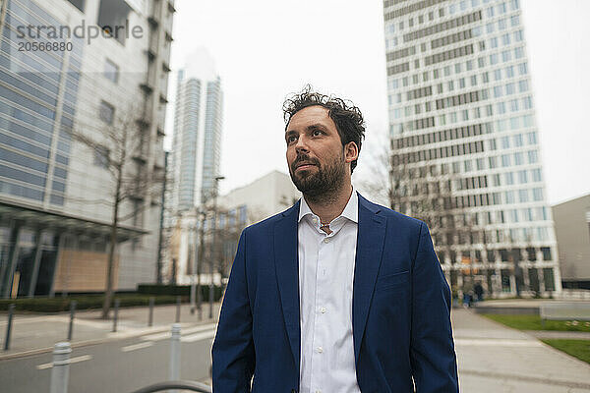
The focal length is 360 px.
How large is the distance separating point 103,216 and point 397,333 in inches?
637

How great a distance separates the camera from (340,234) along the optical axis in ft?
5.13

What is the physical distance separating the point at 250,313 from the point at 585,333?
41.8 ft

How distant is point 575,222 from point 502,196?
59153 mm

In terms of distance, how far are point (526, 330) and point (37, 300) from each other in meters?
14.0

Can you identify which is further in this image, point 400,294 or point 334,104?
point 334,104

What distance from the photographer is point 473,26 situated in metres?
62.9

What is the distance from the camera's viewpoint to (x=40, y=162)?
175 inches

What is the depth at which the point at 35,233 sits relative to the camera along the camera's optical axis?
4.59 m

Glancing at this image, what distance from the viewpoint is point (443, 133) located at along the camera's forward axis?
64.1m

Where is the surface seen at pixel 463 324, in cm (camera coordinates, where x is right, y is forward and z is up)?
(679, 1441, -517)

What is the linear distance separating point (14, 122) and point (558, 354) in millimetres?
10680

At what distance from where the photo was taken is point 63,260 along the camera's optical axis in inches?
334

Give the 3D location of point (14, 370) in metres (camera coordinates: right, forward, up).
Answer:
(-3.64, 4.64, -2.26)

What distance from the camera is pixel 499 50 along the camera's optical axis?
2379 inches

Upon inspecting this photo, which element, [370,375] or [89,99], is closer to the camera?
[370,375]

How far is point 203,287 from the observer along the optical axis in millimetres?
30484

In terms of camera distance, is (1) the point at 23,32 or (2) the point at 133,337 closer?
(1) the point at 23,32

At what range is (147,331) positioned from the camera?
11984mm

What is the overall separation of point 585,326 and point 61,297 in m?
14.5

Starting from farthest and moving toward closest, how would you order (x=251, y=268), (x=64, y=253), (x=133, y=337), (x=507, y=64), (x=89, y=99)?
(x=507, y=64)
(x=133, y=337)
(x=64, y=253)
(x=89, y=99)
(x=251, y=268)

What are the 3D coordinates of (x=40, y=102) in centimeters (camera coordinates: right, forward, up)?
(-309, 436, 114)

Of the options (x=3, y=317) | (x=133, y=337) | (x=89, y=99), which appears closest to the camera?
(x=3, y=317)
